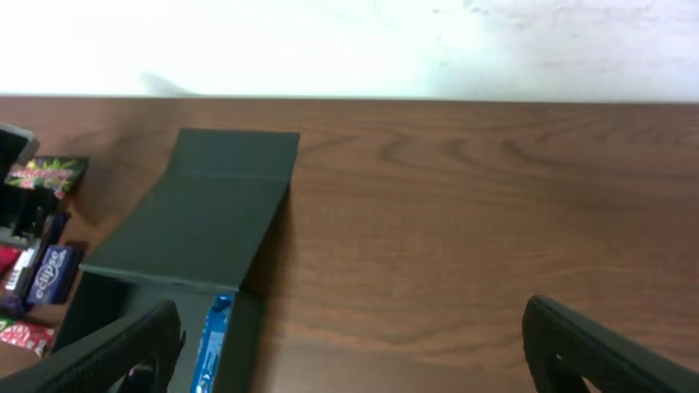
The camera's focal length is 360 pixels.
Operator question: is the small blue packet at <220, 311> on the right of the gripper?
no
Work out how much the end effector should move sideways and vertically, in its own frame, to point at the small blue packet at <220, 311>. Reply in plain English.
Move the gripper 147 millimetres to the left and 222 millimetres down.
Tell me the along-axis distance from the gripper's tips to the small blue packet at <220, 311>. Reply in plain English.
242 millimetres or so.
